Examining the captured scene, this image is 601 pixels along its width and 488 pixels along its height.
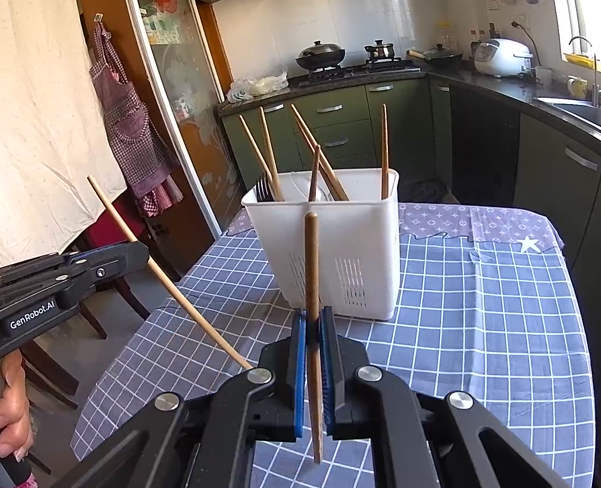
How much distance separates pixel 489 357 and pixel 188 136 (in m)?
1.42

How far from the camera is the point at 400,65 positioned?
5.111ft

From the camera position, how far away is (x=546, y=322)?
0.24 m

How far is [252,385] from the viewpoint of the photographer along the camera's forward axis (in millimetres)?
77

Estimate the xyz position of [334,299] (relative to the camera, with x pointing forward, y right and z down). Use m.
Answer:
(0.320, 0.037, 0.061)

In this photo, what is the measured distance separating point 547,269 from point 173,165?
4.550ft

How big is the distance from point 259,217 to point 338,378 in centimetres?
21.5

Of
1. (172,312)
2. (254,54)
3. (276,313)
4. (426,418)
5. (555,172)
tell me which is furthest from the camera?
(254,54)

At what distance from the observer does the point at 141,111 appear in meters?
1.05

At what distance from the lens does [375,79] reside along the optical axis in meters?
1.47

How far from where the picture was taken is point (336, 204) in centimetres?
23.4

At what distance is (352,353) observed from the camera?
0.306ft

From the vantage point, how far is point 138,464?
0.143 ft

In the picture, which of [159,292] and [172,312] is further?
[159,292]

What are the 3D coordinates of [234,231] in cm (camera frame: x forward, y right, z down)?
(56.0, -12.7, -2.4)

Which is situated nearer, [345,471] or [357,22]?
[345,471]

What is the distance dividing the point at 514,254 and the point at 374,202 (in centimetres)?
27.0

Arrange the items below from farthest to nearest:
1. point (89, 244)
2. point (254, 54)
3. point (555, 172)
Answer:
point (254, 54) > point (89, 244) > point (555, 172)

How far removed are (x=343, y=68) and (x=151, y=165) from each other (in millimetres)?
1447

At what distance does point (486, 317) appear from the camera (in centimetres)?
27.6

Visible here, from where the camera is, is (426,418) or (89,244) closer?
(426,418)

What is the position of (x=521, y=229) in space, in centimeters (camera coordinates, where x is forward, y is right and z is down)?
(36.4, 34.4, -2.4)

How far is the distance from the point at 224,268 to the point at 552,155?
3.066ft
